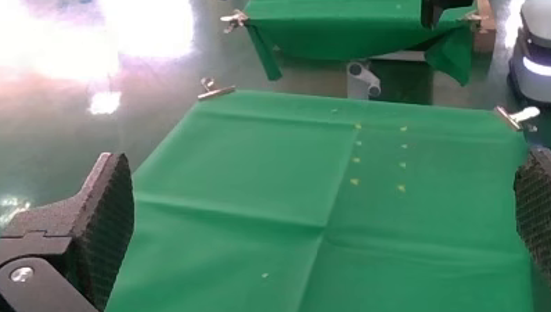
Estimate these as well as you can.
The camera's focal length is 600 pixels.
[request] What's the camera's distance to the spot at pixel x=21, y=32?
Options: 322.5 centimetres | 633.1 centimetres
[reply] 322.5 centimetres
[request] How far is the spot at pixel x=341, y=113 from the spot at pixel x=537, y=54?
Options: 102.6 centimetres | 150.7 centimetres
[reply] 150.7 centimetres
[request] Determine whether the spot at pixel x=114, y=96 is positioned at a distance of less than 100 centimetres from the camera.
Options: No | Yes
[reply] No
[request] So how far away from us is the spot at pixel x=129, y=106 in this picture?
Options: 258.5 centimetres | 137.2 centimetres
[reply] 258.5 centimetres
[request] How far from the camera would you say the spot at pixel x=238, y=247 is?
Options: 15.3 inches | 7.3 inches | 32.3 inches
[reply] 32.3 inches
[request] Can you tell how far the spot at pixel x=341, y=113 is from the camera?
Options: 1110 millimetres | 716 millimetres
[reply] 1110 millimetres
